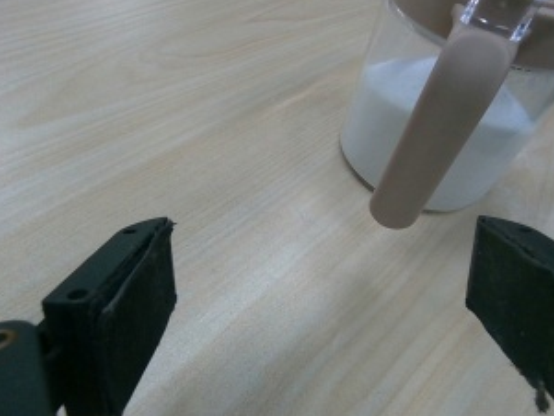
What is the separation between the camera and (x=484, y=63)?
0.101 m

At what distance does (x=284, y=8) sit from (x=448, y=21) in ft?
0.648

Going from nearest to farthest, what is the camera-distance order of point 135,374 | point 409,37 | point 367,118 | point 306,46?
point 135,374, point 409,37, point 367,118, point 306,46

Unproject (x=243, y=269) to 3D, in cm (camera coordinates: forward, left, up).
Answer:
(15.2, 1.2, -2.3)

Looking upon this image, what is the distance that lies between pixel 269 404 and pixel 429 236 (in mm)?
100

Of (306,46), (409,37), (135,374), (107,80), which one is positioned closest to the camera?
(135,374)

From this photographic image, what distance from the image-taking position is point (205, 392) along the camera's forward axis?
124 millimetres

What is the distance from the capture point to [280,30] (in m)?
0.270

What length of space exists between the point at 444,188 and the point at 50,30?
0.230 m

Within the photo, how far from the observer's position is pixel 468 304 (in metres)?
0.096

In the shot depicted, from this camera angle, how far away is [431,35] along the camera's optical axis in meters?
0.128

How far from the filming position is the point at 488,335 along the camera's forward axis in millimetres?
148

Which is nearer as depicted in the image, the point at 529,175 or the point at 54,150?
the point at 54,150

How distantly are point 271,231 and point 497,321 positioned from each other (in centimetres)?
9.7

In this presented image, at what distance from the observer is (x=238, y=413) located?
12.1cm

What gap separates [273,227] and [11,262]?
9.5 cm

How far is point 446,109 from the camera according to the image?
0.108 metres

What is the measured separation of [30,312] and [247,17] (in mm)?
227

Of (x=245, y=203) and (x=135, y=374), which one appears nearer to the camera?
(x=135, y=374)

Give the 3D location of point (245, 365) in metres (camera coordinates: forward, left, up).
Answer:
(0.131, 0.010, -0.051)

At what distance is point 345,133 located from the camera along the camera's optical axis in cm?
19.3

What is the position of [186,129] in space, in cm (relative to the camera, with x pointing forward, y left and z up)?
(19.6, 4.4, 3.8)

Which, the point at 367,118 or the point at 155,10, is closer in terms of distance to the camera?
the point at 367,118
